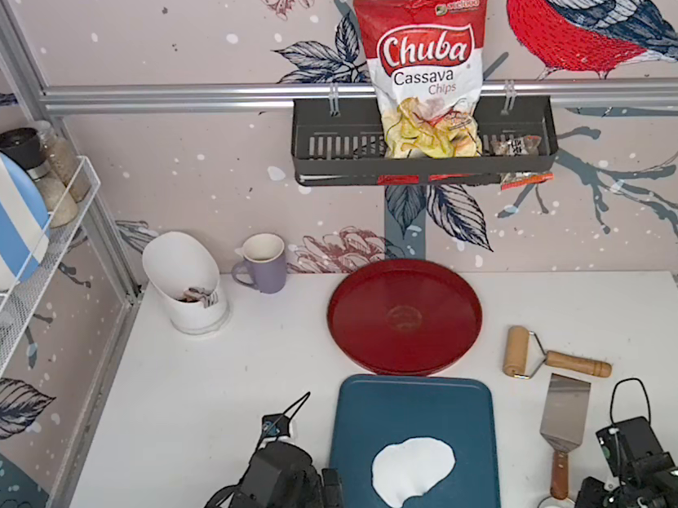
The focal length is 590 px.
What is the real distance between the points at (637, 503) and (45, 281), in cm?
79.5
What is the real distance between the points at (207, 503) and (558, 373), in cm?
67.9
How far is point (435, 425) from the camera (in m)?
1.015
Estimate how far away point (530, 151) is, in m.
0.924
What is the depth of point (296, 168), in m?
0.911
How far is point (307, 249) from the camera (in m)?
1.234
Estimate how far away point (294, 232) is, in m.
1.208
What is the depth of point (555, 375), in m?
1.083
